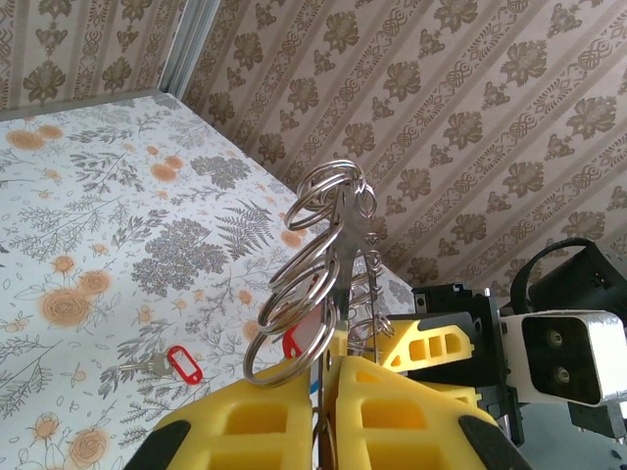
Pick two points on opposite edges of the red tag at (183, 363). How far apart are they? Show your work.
Real size ≈ 4.9 cm
Endpoints: (171, 347), (198, 382)
Size in the image = sqrt((198 - 171)^2 + (382 - 347)^2) = 44 px
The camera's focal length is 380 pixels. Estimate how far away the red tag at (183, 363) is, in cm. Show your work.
Depth = focal length * real size / size in the image = 380 * 4.9 / 44 = 42.3 cm
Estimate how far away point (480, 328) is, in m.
0.23
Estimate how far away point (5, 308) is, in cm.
36.3
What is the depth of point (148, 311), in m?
0.44
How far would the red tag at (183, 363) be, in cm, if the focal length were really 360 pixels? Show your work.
Depth = focal length * real size / size in the image = 360 * 4.9 / 44 = 40.1 cm
